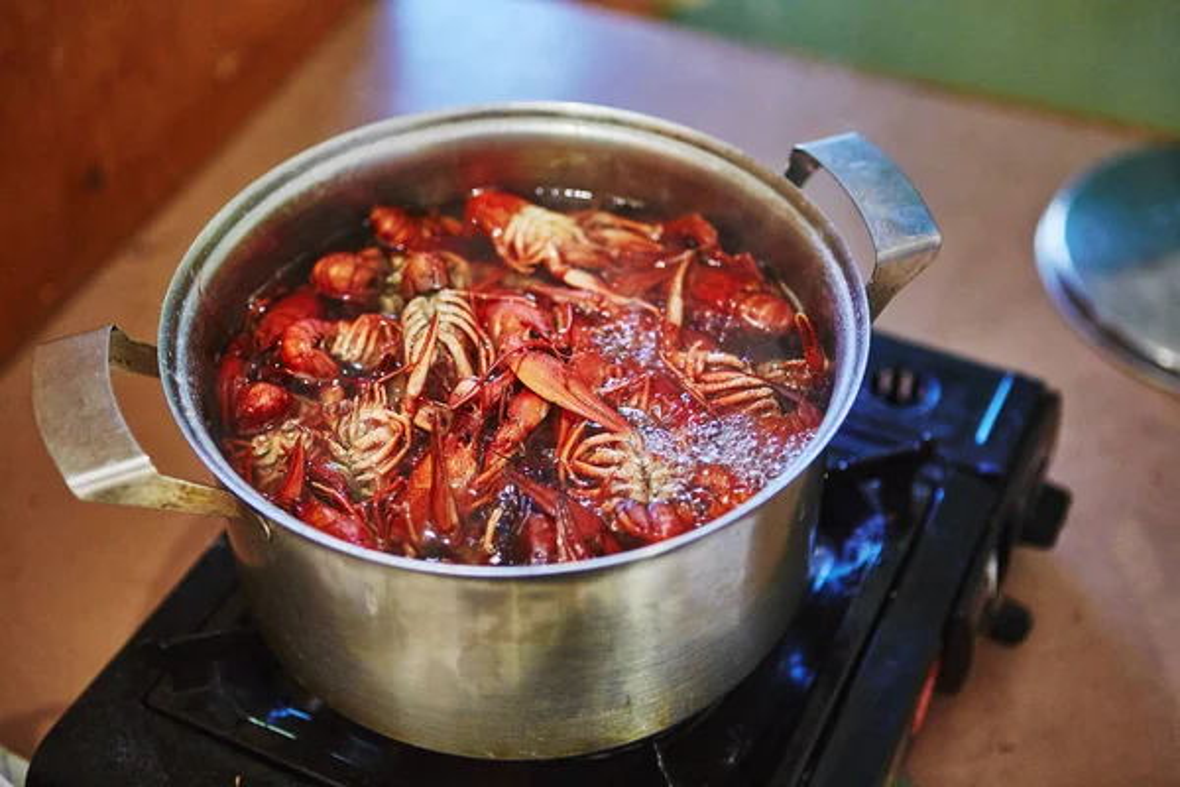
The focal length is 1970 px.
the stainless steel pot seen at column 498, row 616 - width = 8.7 in
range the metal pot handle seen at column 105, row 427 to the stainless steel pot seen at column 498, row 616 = 5.5 in
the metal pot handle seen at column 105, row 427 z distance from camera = 24.6 in
